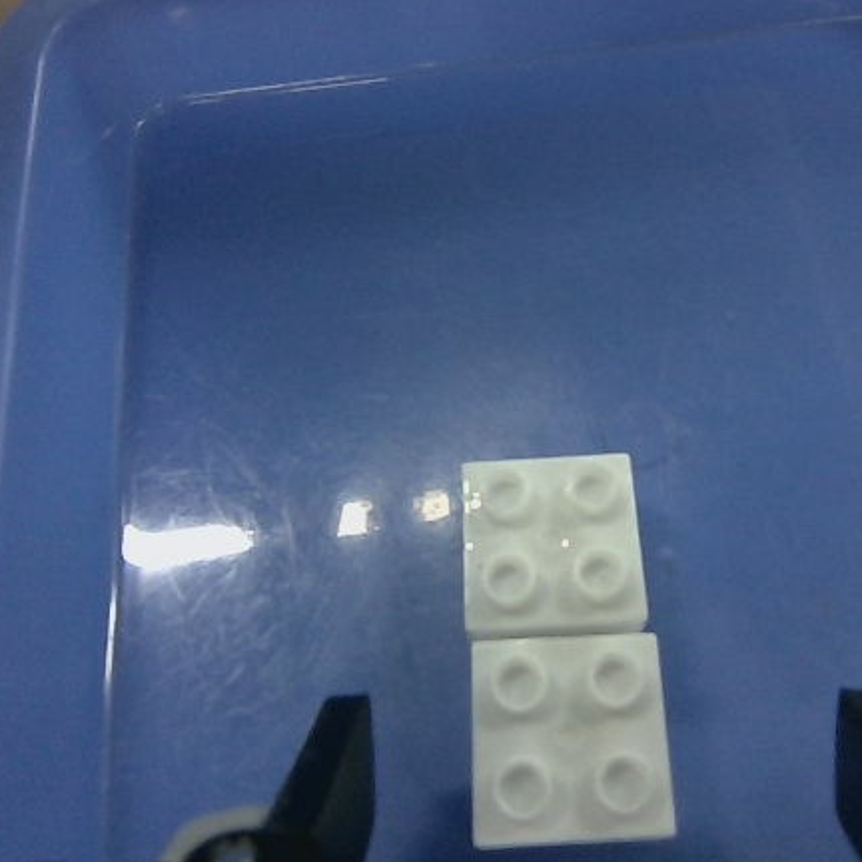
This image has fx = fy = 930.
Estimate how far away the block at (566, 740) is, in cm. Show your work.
Physical size ≈ 3.1 cm
Endpoints: (473, 744), (664, 736)
Size in the image = √((664 - 473)² + (744 - 736)²) = 191 px
Depth = focal length · physical size / size in the image = 930 · 3.1 / 191 = 15.1 cm
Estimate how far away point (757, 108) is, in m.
0.243
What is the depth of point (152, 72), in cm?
23.7
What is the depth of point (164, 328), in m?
0.212
